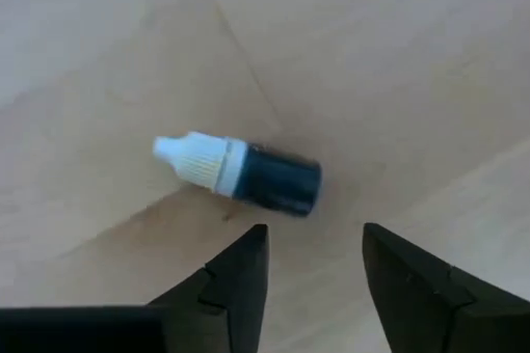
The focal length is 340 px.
| real length of the tiny bottle | 52 mm |
| width across the tiny bottle | 17 mm |
| the tiny bottle observed depth | 97 mm |
